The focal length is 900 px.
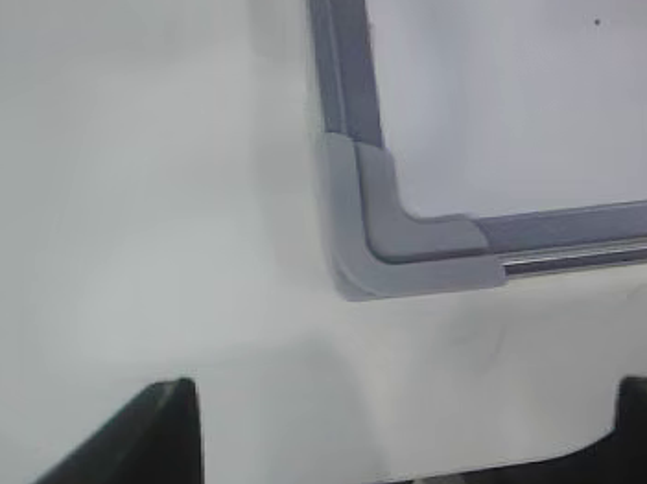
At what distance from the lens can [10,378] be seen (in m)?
0.256

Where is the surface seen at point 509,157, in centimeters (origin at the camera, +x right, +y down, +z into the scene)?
(5.3, -2.4, 25.4)

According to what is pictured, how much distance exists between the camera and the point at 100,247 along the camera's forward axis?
0.256 metres

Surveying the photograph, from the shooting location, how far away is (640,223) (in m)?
0.252

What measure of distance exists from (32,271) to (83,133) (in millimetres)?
40

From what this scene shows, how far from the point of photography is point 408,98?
254 mm

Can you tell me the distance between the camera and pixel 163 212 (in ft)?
0.842

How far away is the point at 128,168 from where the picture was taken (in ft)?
0.842

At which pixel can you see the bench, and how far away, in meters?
(24, 161), 0.256 meters

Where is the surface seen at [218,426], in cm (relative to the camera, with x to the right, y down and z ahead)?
(-2.9, 5.1, 25.7)

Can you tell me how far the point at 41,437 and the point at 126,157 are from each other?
0.260 feet

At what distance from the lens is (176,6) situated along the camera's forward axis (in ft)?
0.844

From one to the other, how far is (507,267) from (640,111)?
0.061 metres

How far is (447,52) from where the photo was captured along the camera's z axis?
255 millimetres

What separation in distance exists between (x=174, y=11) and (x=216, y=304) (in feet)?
0.273
